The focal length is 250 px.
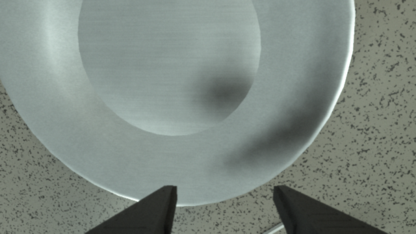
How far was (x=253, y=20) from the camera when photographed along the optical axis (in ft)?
0.482

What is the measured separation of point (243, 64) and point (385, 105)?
0.306 ft

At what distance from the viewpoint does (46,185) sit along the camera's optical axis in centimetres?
21.1

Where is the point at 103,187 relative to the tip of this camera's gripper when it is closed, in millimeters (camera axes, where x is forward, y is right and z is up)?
(62, -81, -15)

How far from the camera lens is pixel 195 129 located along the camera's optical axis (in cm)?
17.4

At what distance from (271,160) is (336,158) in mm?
52

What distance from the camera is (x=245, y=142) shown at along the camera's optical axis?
0.164 meters

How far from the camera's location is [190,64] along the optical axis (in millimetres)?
160

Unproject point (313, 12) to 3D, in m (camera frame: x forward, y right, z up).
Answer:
(0.131, 0.055, 0.055)

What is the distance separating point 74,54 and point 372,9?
7.21 inches

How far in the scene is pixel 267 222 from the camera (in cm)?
19.7

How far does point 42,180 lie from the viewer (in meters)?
0.210

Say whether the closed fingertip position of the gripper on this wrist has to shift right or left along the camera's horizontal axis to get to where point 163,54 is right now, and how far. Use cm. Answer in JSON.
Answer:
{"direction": "left", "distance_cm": 3.7}

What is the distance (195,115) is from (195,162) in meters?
0.033

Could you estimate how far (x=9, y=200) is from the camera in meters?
0.222

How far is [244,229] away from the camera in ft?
0.661

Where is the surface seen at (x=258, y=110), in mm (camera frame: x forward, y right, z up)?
(160, 33, 4)

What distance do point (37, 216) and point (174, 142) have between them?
15.4cm

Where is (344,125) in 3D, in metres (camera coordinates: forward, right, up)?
(0.165, 0.090, -0.006)

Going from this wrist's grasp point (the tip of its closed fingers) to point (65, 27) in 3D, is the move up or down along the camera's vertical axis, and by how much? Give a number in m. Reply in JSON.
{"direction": "up", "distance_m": 0.091}

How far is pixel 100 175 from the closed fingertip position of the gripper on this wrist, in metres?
0.104
